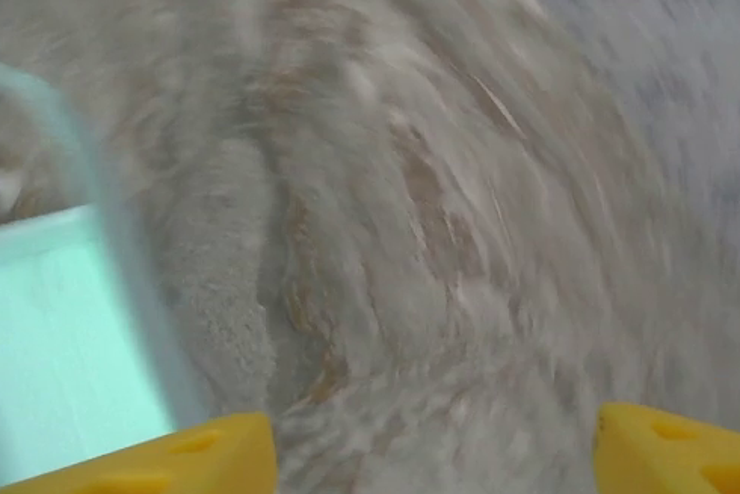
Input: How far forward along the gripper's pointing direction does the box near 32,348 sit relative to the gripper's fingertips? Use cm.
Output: 16.3 cm
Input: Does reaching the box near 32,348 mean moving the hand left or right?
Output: Left
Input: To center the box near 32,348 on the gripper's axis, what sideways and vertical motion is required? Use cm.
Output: Left: 19.4 cm, down: 11.1 cm
